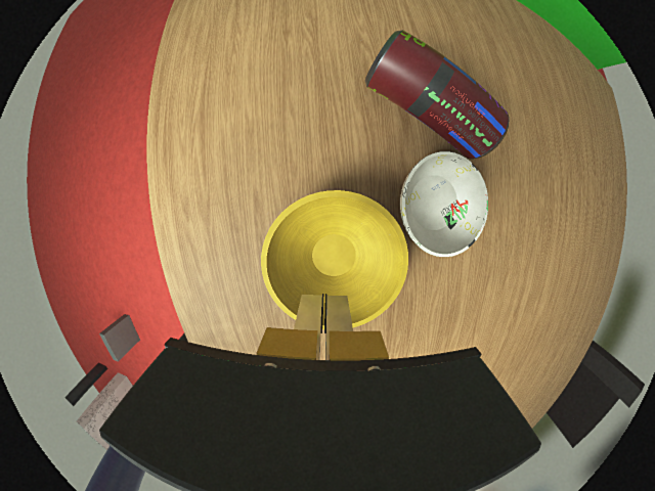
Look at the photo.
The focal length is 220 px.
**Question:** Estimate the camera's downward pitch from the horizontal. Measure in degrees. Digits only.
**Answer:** 76

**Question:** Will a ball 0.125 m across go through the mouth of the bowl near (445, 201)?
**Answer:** no

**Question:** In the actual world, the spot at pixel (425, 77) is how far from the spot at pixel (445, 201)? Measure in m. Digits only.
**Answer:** 0.120

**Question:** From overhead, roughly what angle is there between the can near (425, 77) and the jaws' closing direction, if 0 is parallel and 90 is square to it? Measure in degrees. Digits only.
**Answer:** 28

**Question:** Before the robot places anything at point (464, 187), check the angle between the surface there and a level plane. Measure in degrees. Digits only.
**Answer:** 50

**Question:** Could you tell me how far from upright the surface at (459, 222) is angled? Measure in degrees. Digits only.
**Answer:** 44

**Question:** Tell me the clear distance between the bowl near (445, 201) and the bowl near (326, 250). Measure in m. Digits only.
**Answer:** 0.005

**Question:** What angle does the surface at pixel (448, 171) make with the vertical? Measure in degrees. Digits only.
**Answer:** 41

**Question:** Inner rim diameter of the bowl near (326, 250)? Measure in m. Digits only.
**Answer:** 0.114

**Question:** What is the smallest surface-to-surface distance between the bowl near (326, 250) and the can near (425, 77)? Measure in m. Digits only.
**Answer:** 0.086

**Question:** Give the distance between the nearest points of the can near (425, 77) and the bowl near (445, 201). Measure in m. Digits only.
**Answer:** 0.005

